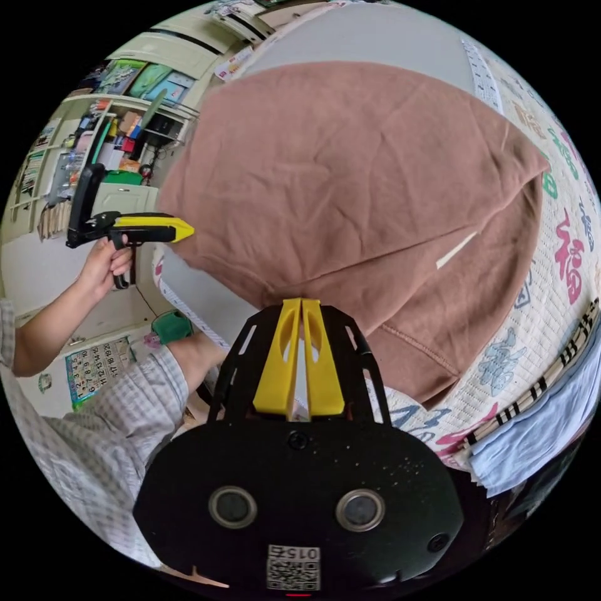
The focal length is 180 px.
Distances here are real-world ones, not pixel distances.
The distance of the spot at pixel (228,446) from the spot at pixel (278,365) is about 40 mm.
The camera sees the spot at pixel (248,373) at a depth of 71 mm.
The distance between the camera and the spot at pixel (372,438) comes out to 44 mm.
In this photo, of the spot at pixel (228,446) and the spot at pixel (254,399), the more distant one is the spot at pixel (254,399).
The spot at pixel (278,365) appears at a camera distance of 75 mm.
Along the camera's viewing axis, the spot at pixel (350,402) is 60 mm out.
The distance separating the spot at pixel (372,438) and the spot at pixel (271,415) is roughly 38 mm.
